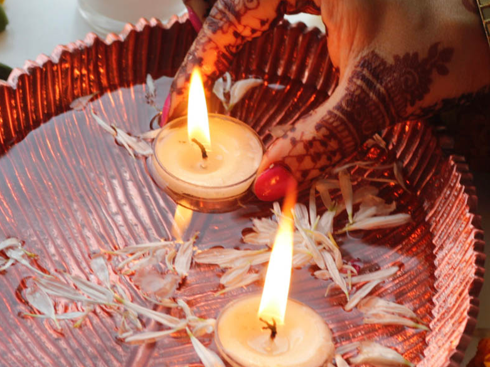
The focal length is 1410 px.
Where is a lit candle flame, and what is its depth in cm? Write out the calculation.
Location: (280, 266)
Endpoints: (271, 322), (295, 186)
Apparent size = √((295 − 271)² + (322 − 186)²) = 138 px
True size ≈ 4.5 cm
Distance = focal length × true size / apparent size = 1410 × 4.5 / 138 = 46.0 cm
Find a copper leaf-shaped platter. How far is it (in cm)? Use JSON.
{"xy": [88, 363], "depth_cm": 45.4}
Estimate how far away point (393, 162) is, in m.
0.520
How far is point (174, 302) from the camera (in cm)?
47.4
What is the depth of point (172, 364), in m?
0.455
